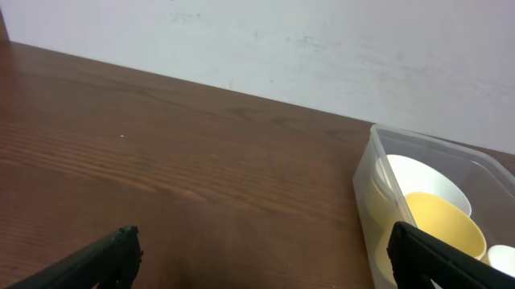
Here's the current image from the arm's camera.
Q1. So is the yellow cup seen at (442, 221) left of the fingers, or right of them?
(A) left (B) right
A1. (B)

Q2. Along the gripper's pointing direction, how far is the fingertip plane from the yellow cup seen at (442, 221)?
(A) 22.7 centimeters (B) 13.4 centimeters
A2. (B)

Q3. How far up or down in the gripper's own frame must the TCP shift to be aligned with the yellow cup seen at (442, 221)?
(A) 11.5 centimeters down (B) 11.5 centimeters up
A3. (A)

